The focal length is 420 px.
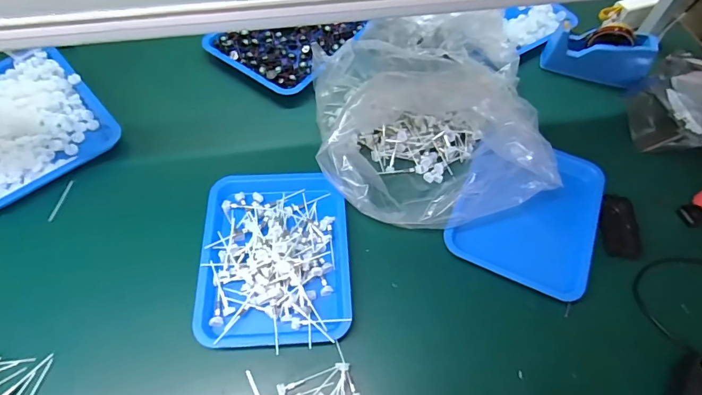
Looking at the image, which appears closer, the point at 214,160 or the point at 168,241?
the point at 168,241

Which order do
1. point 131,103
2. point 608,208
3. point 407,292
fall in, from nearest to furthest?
point 407,292
point 608,208
point 131,103

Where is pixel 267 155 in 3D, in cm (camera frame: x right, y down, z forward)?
(-16.7, -8.4, 83.7)

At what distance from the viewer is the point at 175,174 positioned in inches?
31.05

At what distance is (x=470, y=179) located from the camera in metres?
0.711

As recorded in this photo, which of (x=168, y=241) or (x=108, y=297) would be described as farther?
(x=168, y=241)

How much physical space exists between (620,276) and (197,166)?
2.531 ft

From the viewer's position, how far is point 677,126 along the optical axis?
88.6 cm

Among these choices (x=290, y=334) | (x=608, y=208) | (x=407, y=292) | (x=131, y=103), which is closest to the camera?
(x=290, y=334)

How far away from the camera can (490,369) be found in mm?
612

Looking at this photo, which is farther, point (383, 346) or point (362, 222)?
point (362, 222)

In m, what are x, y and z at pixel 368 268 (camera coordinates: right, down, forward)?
(0.028, 0.115, 0.678)

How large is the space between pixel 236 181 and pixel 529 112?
1.685 ft

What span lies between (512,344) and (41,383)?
673 mm

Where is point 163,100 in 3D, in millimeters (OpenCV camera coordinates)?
(-380, -198, 851)

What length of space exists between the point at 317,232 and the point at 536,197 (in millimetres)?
398

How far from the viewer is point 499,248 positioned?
0.705 metres

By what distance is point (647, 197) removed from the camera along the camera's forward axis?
84.1 cm

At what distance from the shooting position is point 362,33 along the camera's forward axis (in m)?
0.938

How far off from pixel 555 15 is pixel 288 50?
645 mm

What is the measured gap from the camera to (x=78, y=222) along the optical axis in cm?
70.6

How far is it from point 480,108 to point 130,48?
724 mm

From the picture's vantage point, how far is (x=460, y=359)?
614 mm
